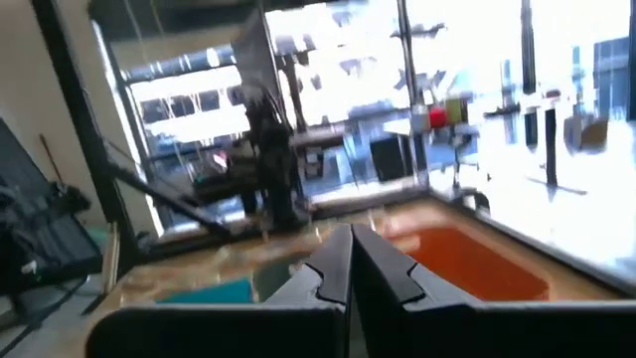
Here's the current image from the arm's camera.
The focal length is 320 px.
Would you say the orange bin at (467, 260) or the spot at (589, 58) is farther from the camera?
spot at (589, 58)
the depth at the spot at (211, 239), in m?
0.78
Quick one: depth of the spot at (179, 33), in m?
3.04
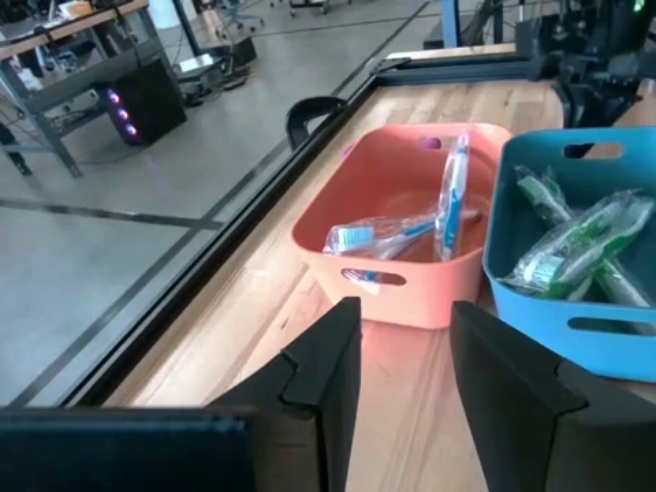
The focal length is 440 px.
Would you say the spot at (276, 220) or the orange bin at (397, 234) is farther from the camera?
spot at (276, 220)
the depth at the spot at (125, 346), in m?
0.39
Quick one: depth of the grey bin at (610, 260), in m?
0.31
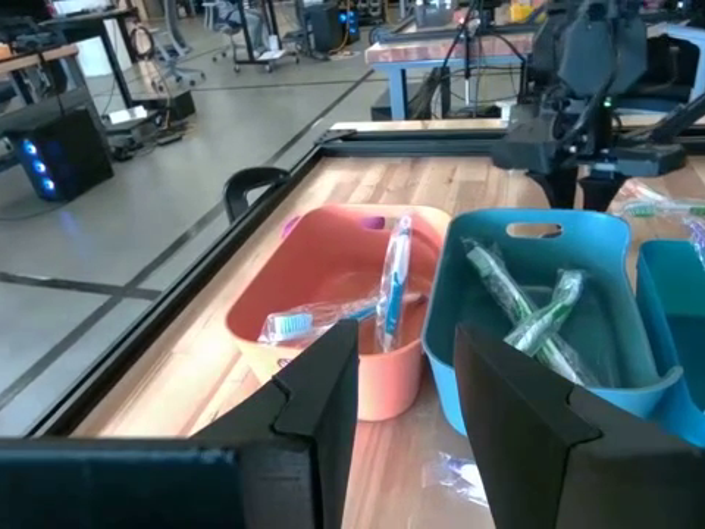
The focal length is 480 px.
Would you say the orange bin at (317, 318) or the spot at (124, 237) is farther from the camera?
spot at (124, 237)
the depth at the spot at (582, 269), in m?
0.41
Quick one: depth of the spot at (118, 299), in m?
2.32
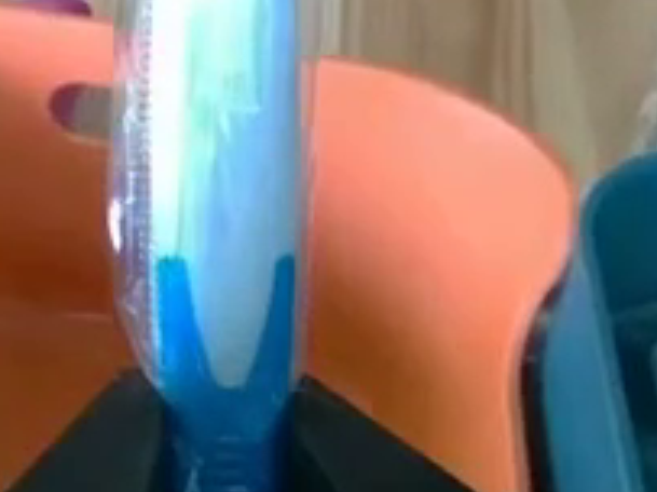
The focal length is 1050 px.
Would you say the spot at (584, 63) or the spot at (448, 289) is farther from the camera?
spot at (584, 63)
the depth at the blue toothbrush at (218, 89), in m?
0.09
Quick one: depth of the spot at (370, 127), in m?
0.20
